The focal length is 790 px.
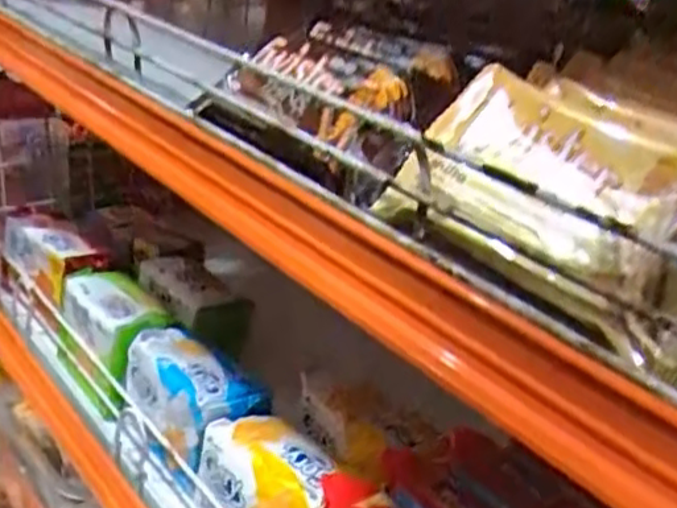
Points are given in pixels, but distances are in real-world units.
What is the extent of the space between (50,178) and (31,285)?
0.887 ft

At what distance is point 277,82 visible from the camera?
0.374 metres

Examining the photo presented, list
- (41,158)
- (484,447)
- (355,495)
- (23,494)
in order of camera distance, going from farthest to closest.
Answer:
1. (41,158)
2. (23,494)
3. (484,447)
4. (355,495)

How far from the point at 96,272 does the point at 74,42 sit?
0.270m

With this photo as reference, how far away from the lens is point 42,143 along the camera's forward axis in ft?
3.029

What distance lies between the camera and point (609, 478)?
0.239 meters

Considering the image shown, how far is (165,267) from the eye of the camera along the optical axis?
74.7 cm

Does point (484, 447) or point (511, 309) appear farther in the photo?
point (484, 447)

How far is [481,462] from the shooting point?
509mm

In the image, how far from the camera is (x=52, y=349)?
0.746 meters

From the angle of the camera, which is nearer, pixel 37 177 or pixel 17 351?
pixel 17 351

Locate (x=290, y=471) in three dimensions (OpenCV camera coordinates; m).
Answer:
(-0.030, 0.138, 0.498)

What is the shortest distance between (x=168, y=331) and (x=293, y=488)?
0.706 feet

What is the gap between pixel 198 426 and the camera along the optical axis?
562 millimetres

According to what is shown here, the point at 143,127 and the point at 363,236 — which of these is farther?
the point at 143,127

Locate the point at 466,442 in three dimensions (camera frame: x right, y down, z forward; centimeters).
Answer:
(8.5, 12.5, 52.3)

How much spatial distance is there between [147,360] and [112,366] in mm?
63

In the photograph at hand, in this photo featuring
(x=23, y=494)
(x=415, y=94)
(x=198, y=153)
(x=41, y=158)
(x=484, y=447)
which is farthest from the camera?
(x=41, y=158)

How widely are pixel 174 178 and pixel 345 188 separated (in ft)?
0.413

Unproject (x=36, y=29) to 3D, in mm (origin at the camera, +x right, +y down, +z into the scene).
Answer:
(-220, -163, 573)

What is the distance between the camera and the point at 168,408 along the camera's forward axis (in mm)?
593

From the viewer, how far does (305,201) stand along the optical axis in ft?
1.096

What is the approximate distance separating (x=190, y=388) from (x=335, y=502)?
0.552 feet
